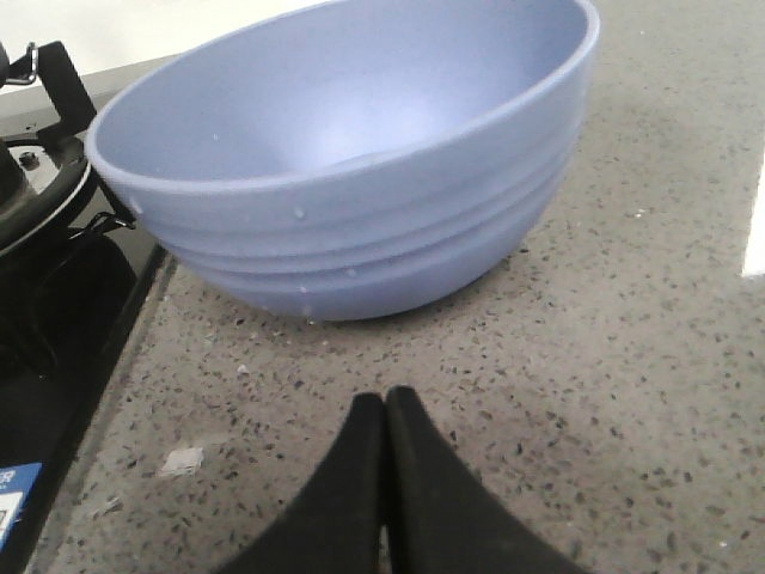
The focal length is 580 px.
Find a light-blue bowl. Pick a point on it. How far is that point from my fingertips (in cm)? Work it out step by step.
Where the fingertips would meet: pixel (390, 433), depth: about 11.7 cm
Light-blue bowl: pixel (378, 95), depth: about 25.9 cm
Forward = object depth - fingertip depth = 25.9 - 11.7 = 14.2 cm
Right of the fingertips: about -0.5 cm
Down from the fingertips: about -11.1 cm
Total distance = sqrt(forward^2 + right^2 + down^2) = sqrt(14.2^2 + (-0.5)^2 + (-11.1)^2) = 18.0 cm
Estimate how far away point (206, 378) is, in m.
0.19
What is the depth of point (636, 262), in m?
0.19
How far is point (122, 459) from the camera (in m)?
0.17
